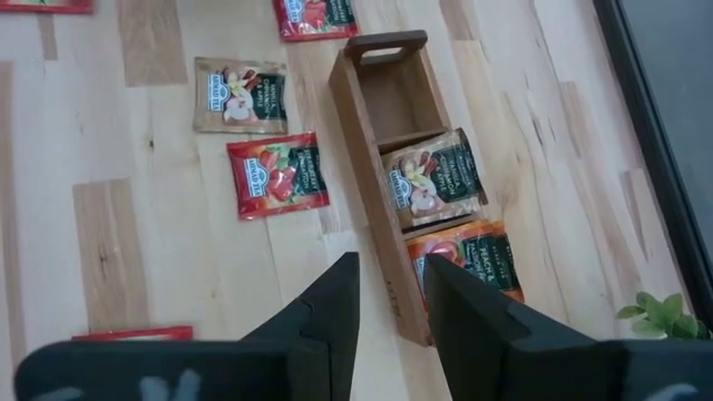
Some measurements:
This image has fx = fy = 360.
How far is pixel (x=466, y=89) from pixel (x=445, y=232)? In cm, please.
18.0 centimeters

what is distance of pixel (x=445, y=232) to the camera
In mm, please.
Close to 277 millimeters.

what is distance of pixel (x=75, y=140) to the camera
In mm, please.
I'd say 268 millimeters.

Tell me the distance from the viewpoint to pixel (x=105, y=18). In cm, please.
I'd estimate 29.1 centimeters.

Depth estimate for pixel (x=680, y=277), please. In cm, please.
About 41.2 centimeters.

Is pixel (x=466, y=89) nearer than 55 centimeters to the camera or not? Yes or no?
Yes.

